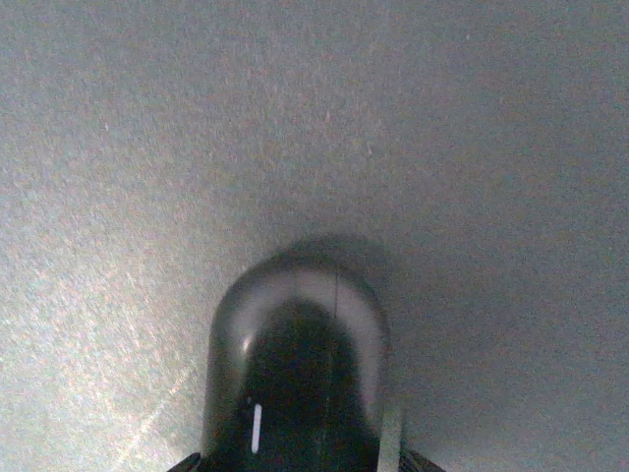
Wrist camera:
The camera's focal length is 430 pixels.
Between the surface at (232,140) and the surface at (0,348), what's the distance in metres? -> Just about 0.079m.
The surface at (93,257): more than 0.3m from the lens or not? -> no
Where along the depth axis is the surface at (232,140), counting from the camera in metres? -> Approximately 0.101m.
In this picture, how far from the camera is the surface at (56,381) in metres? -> Looks like 0.104m.
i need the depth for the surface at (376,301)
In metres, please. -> 0.101m from the camera.
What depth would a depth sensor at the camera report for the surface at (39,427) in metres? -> That's 0.105m.
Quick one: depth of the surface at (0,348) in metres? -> About 0.103m from the camera.
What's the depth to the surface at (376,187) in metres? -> Maybe 0.104m.
